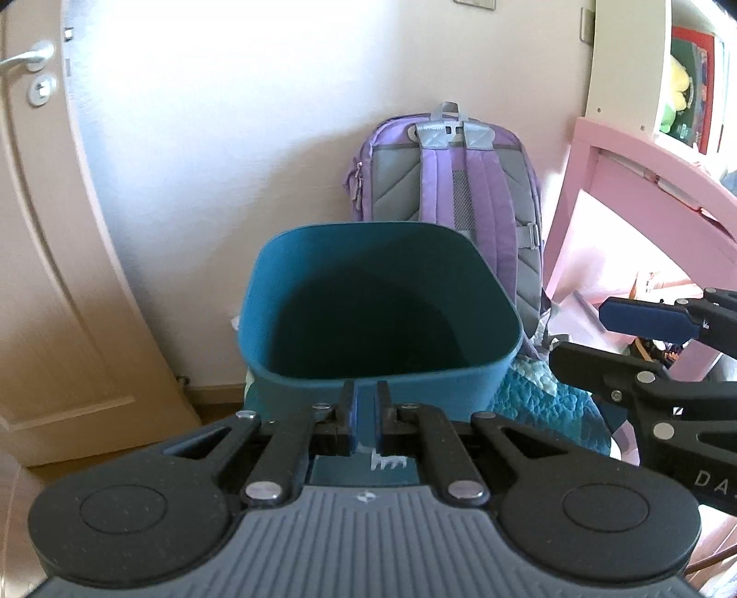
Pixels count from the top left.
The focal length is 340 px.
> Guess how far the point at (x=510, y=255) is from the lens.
about 50.8 cm
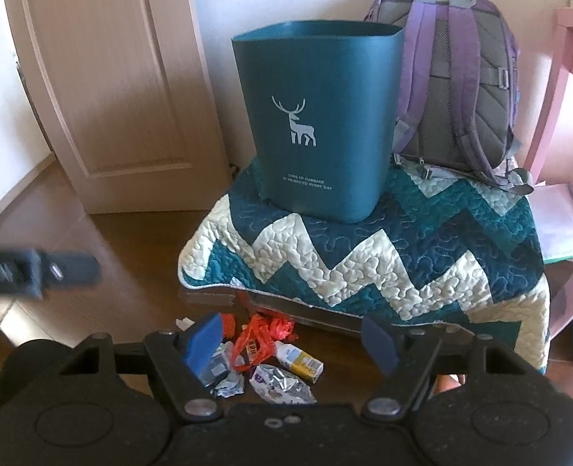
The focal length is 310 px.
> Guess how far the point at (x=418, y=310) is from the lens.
about 48.6 cm
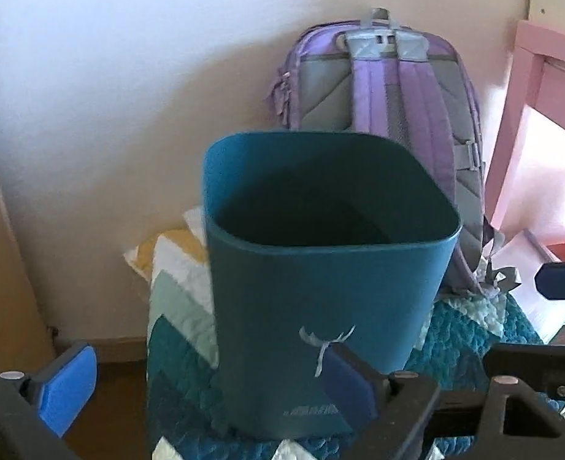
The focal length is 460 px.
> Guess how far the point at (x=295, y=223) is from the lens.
about 57.1 cm
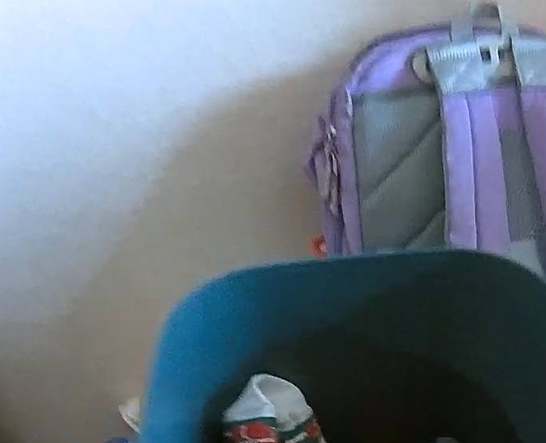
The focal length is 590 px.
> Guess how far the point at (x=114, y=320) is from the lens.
about 68.6 cm
